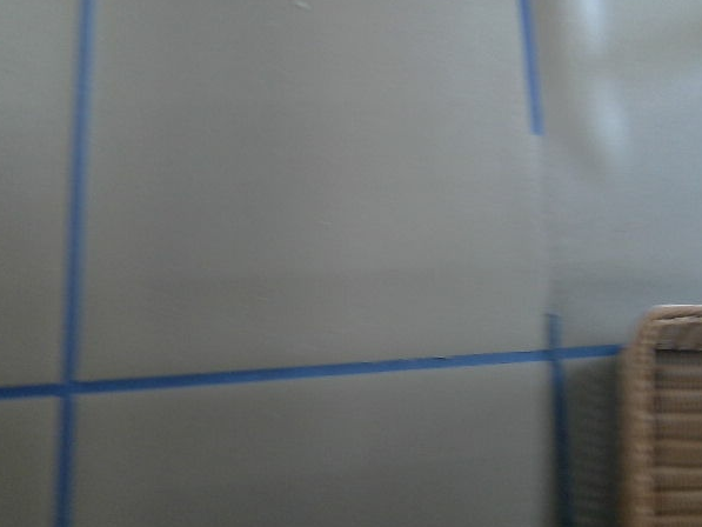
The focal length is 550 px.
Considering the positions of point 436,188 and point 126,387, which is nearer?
point 126,387

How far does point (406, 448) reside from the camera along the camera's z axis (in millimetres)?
449

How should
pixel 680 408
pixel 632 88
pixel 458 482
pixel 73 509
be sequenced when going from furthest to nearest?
pixel 632 88, pixel 680 408, pixel 458 482, pixel 73 509

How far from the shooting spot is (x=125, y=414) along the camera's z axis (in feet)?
1.386

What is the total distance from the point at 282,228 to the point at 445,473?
0.804 feet

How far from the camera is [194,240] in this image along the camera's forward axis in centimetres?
45.2

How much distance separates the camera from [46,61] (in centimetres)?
45.8

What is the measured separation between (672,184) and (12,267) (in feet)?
1.937

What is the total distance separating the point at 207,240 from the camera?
45.3 cm

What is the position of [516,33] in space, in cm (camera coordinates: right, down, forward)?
(16.1, -22.3, 53.0)

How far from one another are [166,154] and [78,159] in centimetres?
6.9

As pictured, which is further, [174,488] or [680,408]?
[680,408]

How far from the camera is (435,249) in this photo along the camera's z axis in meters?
0.481

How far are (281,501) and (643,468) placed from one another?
28.1 cm

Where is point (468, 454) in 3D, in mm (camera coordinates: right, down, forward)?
(99, 160, 455)

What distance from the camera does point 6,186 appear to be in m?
0.437

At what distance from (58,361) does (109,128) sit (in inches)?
7.53

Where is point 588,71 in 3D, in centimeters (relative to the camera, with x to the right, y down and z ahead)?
(23.3, -18.9, 53.5)

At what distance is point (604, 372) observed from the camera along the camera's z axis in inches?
19.02

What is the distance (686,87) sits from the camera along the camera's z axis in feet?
1.802

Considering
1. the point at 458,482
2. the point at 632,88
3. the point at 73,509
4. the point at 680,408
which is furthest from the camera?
the point at 632,88

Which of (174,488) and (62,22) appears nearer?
(174,488)

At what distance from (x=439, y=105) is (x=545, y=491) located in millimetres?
352
